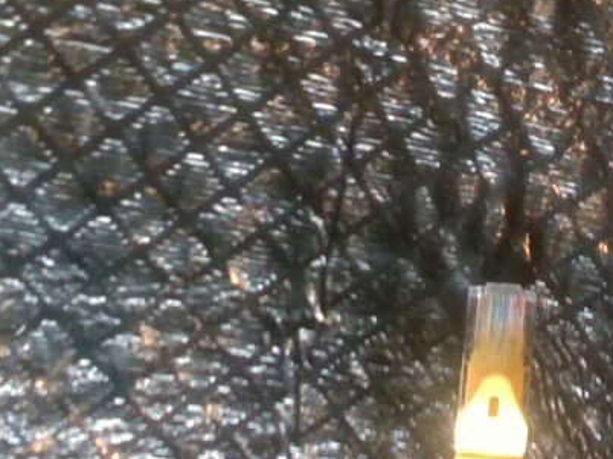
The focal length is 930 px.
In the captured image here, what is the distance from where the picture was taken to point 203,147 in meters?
0.15

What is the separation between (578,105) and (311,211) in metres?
0.05

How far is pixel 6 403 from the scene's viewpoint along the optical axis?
0.512 feet

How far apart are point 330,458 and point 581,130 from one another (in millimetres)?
72

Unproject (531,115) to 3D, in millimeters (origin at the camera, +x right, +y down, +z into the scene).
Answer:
(36, -18, 150)

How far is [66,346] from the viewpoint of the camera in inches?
6.07

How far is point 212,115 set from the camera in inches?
5.69

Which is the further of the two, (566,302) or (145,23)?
(566,302)

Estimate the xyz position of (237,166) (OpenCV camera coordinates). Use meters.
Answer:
(-0.011, -0.010, 0.148)

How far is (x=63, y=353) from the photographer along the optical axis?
15.4 cm

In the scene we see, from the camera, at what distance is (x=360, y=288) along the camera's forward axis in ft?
0.51

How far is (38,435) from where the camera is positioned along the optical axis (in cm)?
15.8

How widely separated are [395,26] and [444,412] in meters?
0.07

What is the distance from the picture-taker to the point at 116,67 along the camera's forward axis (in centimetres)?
14.1

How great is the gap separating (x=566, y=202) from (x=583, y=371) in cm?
3.2

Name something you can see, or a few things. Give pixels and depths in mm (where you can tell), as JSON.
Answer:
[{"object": "cable", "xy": [491, 418]}, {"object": "black quilted mat", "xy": [156, 220], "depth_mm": 149}]
